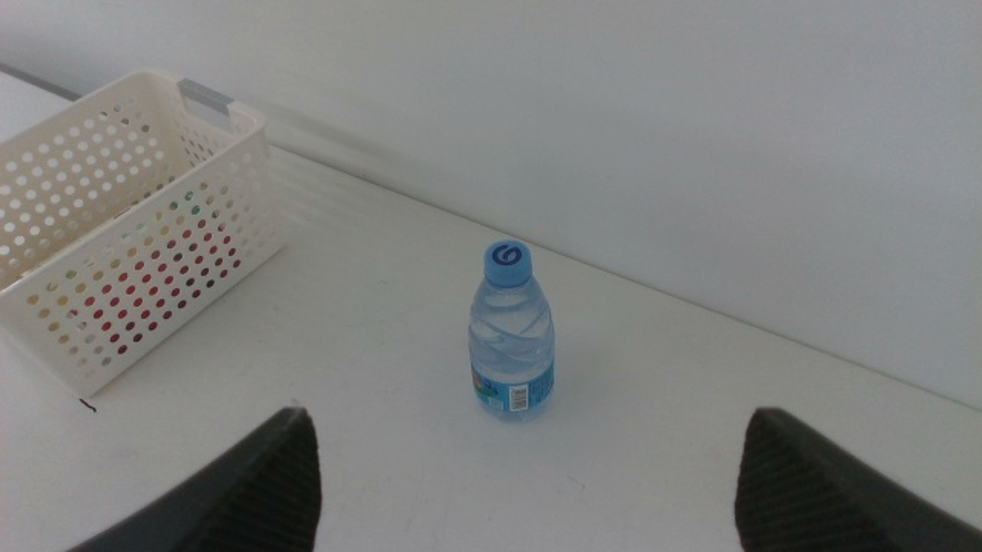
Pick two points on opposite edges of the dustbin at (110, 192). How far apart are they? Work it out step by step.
Real size ≈ 21.6 cm
Edge pixels: (52, 117), (201, 310)
Size in pixels = √((201 − 52)² + (310 − 117)²) = 244 px
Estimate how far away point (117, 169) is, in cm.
69.3
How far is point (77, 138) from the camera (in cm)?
64.6
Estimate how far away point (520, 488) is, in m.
0.517
